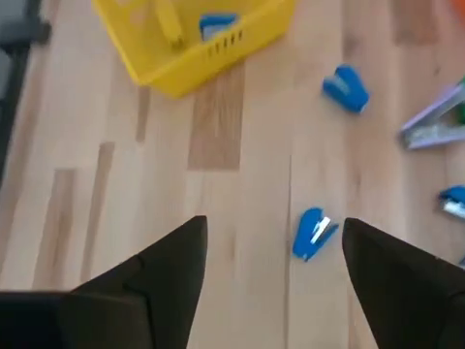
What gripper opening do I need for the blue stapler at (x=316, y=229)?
around 2.2 cm

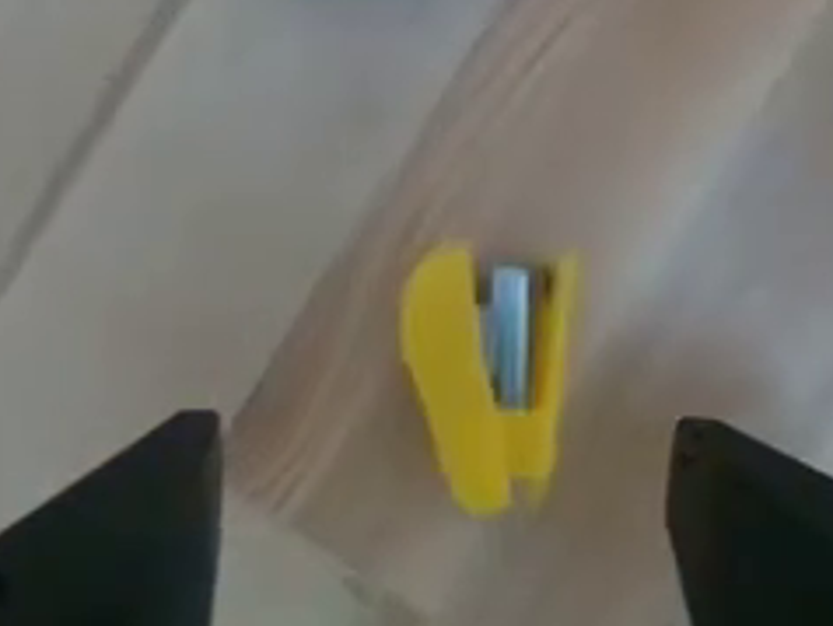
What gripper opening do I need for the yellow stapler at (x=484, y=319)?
around 2.2 cm

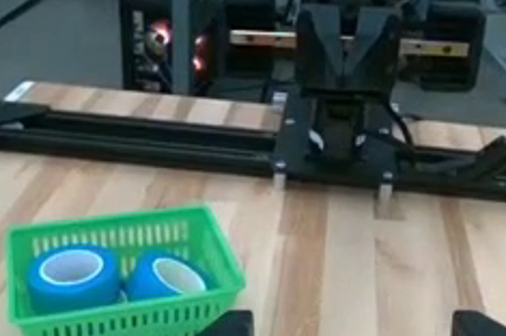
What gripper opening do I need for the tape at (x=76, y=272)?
around 6.0 cm

